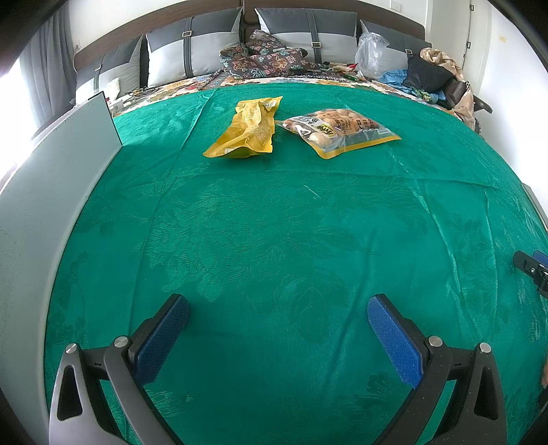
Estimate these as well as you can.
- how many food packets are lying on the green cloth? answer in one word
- two
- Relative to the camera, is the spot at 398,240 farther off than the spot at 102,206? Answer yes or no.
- No.
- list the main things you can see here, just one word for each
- sheet, packets, cushions, bag, clothes, curtain, gripper
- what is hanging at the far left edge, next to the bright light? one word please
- curtain
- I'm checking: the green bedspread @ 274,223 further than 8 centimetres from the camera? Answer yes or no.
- Yes.
